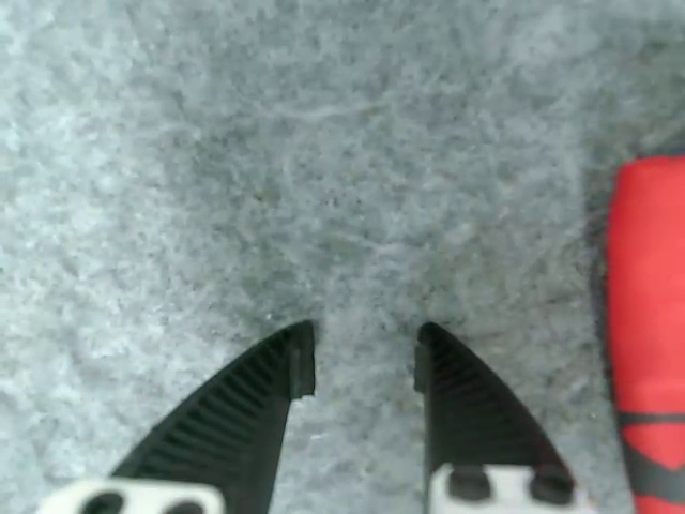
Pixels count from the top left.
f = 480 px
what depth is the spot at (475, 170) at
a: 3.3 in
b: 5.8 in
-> b
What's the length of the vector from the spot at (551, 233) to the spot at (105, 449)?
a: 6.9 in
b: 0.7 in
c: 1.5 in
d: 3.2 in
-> a
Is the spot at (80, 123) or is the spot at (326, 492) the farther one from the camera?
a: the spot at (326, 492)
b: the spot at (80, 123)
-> a
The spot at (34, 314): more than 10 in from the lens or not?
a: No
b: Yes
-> a
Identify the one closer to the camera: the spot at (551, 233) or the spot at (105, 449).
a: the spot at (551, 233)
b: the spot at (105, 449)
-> a
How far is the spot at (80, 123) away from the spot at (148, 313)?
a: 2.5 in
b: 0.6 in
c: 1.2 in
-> a
